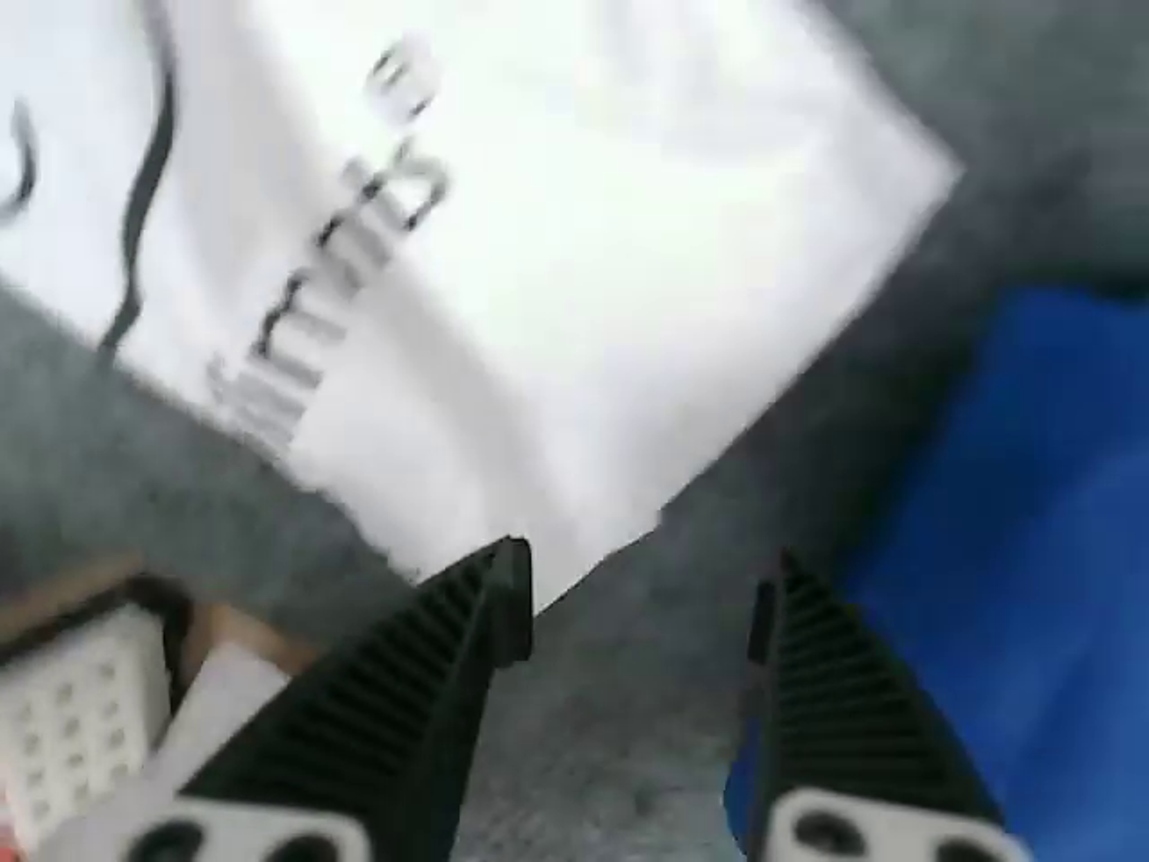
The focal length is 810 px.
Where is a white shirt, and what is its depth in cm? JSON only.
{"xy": [541, 236], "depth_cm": 17.7}
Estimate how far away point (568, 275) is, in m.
0.181
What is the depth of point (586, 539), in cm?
20.3
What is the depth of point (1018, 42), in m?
0.174
